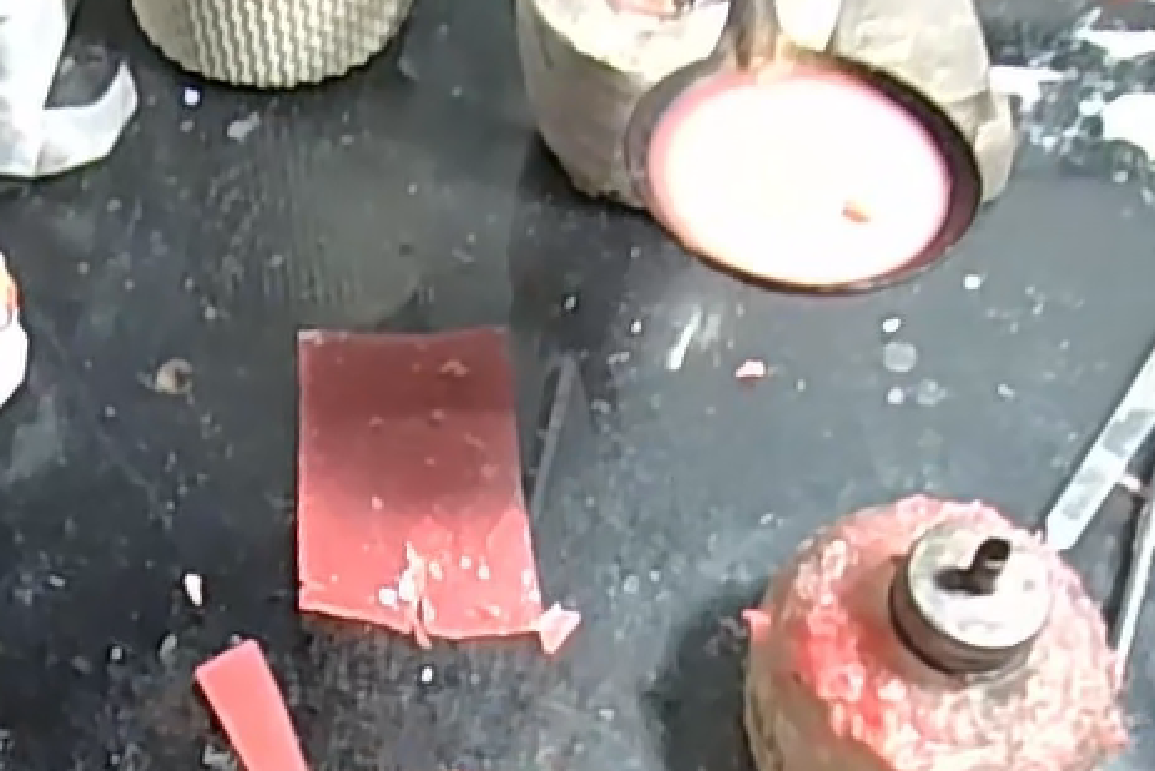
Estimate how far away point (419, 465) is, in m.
0.372
